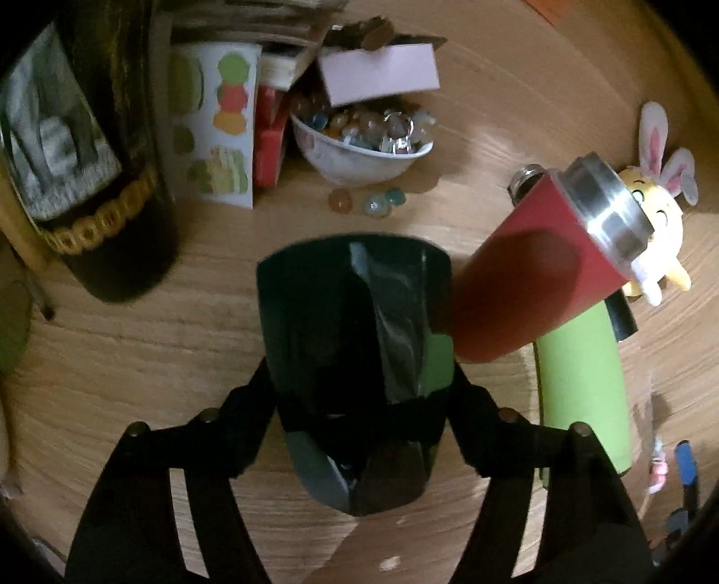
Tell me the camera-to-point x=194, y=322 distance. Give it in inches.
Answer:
4.8 inches.
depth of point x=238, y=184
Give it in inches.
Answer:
5.8 inches.
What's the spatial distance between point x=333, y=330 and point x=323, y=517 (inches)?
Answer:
3.7 inches.
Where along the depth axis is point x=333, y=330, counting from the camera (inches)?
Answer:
2.8 inches.
